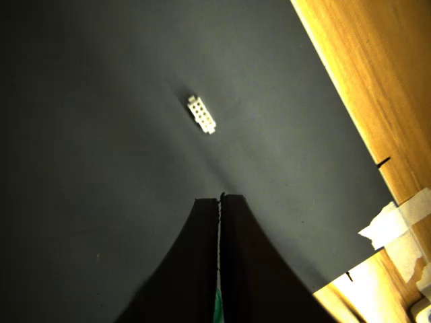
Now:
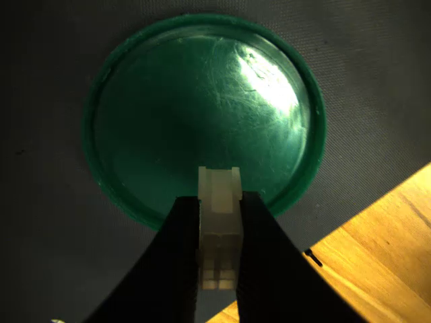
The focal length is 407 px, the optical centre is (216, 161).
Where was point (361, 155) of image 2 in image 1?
out of view
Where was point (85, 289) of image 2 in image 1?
out of view
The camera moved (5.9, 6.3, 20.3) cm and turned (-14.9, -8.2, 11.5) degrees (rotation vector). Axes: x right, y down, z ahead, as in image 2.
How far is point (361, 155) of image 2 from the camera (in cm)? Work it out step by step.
In image 1: out of view, so can't triangulate
Estimated depth ≈ 19.0 cm
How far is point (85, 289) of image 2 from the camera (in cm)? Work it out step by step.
In image 1: out of view, so can't triangulate
Estimated depth ≈ 21.5 cm
